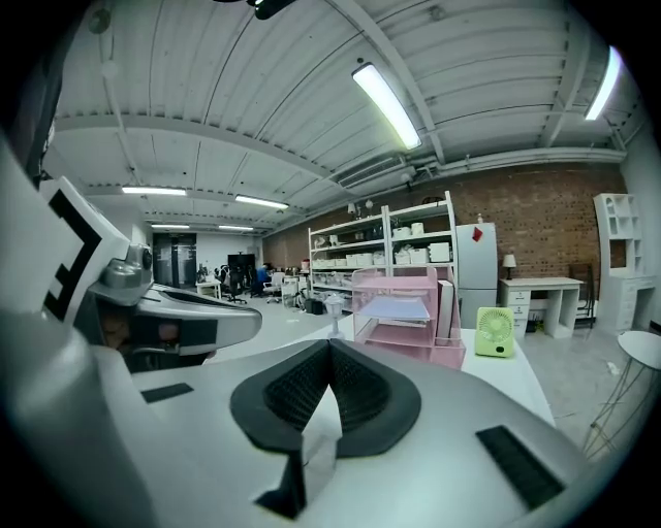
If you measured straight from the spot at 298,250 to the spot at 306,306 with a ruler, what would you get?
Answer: 2.31 m
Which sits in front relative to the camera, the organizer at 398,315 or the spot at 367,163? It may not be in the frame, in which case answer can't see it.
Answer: the organizer at 398,315
